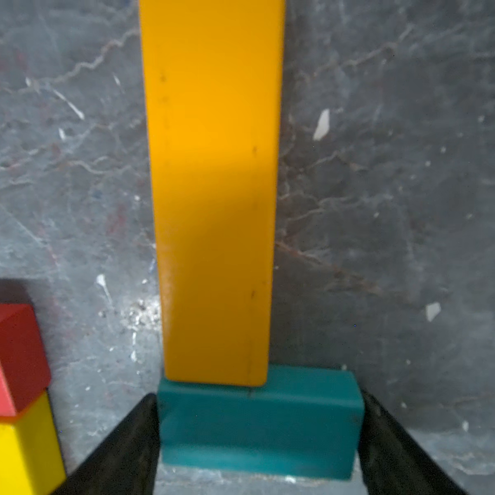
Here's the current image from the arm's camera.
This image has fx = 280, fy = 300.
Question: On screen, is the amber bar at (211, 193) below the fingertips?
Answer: No.

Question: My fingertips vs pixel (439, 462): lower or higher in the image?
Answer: Higher.

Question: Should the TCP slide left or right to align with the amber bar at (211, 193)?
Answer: Left.

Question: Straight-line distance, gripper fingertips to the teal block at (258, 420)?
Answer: 15 millimetres.

